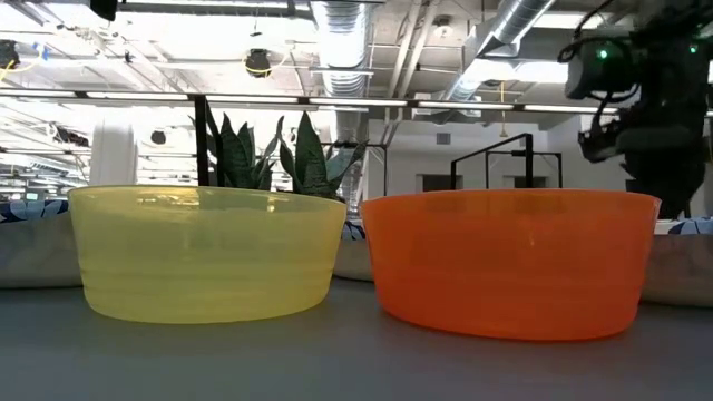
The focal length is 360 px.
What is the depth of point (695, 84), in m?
0.374
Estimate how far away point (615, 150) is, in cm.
35.8
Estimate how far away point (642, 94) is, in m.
0.409
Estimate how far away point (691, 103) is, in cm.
37.2
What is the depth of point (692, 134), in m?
0.319
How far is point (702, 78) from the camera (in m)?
0.376
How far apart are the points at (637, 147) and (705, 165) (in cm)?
15.3
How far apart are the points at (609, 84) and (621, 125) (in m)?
0.049
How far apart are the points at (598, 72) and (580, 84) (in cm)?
1.9
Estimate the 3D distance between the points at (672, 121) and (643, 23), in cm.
11.0
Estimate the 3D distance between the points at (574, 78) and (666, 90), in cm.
8.8
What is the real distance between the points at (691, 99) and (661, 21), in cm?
8.7
